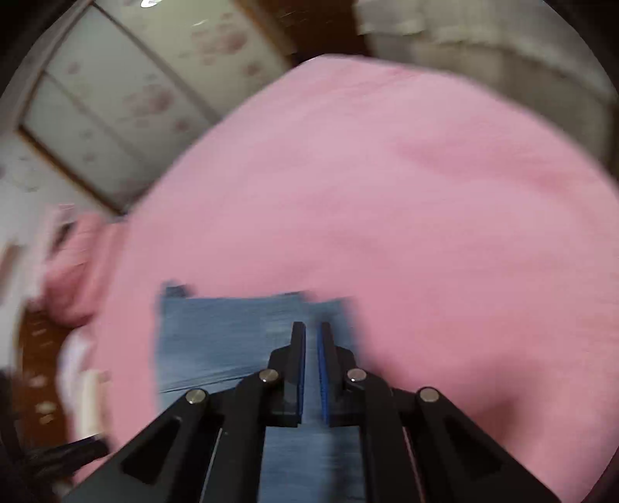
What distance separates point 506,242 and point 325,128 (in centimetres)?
33.2

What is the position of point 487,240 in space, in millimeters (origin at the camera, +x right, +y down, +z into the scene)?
(136, -19, 146)

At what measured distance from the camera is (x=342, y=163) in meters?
0.28

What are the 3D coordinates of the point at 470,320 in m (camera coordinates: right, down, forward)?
(0.108, 0.036, 0.131)

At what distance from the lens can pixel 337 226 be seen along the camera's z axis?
23.9 centimetres

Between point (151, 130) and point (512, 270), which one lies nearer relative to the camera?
point (512, 270)

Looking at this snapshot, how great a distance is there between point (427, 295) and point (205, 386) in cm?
23.9

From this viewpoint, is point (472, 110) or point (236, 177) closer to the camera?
point (472, 110)

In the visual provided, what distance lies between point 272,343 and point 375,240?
5.11 inches

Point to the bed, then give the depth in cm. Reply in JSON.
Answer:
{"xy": [426, 194], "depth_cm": 19.7}

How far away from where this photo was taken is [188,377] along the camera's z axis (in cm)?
23.8

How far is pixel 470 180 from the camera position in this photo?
0.572 ft

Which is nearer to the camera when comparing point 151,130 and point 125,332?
point 125,332

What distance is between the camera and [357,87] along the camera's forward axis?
1.268 feet

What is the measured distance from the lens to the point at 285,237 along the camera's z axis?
0.898 feet

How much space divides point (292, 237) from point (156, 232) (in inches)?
23.59

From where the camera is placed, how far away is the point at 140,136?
141.7cm

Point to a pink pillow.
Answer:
(74,271)

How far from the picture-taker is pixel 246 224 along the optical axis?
33.4 cm

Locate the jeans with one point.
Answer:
(217, 337)
